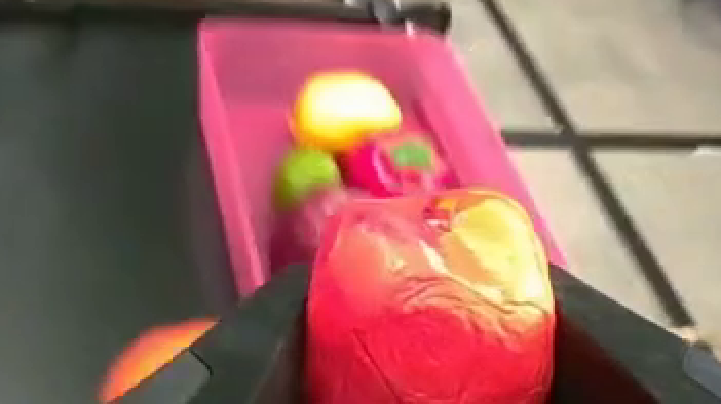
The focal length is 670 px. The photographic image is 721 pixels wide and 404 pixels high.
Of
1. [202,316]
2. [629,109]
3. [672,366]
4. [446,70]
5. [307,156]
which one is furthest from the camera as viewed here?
[629,109]

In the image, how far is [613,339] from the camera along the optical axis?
3.08 inches

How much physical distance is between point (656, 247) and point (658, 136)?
19.68 inches

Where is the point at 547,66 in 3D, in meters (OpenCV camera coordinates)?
(0.620, -0.450, 2.208)

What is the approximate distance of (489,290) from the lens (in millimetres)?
86

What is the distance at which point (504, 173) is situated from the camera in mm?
445

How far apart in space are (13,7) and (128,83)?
10.3 centimetres

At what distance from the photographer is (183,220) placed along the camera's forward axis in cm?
41.3

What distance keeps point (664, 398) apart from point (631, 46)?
2672 mm

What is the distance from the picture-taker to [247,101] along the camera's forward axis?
48.5 centimetres

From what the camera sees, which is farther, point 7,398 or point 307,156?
point 307,156

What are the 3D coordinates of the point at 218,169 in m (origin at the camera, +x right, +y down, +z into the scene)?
(-0.088, -0.021, 0.421)

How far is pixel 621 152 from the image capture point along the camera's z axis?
6.735ft

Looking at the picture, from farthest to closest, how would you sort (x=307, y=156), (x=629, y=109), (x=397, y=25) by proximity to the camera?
(x=629, y=109) → (x=397, y=25) → (x=307, y=156)

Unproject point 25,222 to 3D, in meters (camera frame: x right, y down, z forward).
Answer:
(-0.189, 0.011, 0.380)

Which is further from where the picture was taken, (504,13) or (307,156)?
(504,13)

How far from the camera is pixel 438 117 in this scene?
51.0 cm

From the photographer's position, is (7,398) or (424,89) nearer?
(7,398)

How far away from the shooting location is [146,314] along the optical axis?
1.206 feet

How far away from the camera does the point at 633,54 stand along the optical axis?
244.7 cm

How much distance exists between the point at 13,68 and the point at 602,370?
46.6 centimetres

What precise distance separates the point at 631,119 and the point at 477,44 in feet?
1.830

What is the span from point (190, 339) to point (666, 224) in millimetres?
1859
